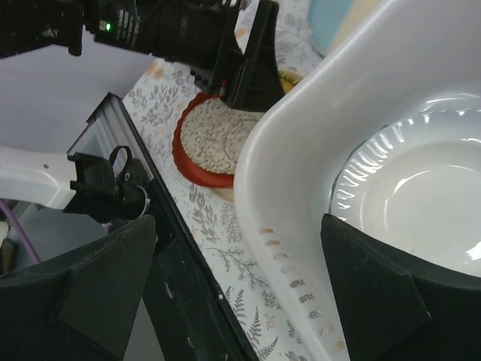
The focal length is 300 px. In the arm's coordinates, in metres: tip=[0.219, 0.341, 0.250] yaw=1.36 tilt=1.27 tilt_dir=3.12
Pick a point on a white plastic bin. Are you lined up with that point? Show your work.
White plastic bin: at (409, 60)
Spot straight below the gripper: (344, 259)
Offset right in the image: about 0.099 m
Offset up in the image: about 0.164 m
Image right, in the arm's axes = (cos(yaw), sin(yaw)) = (cos(1.36), sin(1.36)) = (0.209, 0.978)
Image up, in the arm's axes = (-sin(yaw), cos(yaw)) = (-0.978, 0.209)
Move = offset right * image right + offset up * image up = 0.099 * (0.209, 0.978) + 0.164 * (-0.978, 0.209) = (-0.140, 0.131) m
Goal = tip + move = (0.219, 0.341) + (-0.140, 0.131) = (0.079, 0.472) m
Length of the move = sqrt((-0.140)^2 + 0.131^2) = 0.192 m
Lined up (within 0.02 m)? 0.192 >= 0.02, so no
